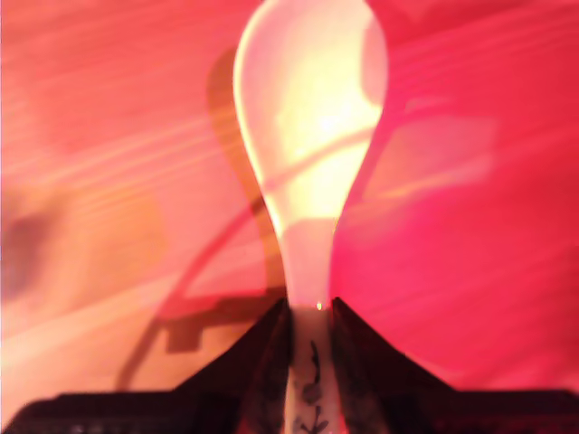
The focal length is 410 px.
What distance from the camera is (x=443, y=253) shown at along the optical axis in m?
0.16

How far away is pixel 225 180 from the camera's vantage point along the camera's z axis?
0.470 ft

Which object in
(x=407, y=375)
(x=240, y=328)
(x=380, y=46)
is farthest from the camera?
(x=240, y=328)

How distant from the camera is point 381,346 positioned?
0.10m

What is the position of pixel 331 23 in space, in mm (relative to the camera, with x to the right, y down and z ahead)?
(9, -60, 122)

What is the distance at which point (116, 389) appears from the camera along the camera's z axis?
0.14 metres

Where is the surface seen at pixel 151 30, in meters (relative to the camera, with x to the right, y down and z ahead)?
(-0.049, -0.065, 0.137)

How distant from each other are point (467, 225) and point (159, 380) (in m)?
0.13

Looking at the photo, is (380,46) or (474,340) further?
(474,340)

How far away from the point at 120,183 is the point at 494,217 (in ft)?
0.45

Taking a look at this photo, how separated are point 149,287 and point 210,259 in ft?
0.07

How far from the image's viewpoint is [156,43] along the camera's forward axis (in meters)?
0.14

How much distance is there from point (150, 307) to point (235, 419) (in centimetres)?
8.2

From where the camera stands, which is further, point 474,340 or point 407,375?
point 474,340

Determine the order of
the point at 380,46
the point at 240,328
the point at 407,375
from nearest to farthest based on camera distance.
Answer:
the point at 407,375 → the point at 380,46 → the point at 240,328

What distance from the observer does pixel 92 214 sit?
13.8 centimetres

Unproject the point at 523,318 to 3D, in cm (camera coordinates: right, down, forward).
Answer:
(8.8, 3.7, 16.3)

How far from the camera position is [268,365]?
9.3 cm

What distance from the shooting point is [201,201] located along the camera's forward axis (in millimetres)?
143

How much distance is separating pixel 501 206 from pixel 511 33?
0.07m

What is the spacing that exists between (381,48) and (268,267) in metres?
0.08

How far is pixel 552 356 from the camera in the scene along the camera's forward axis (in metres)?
0.17
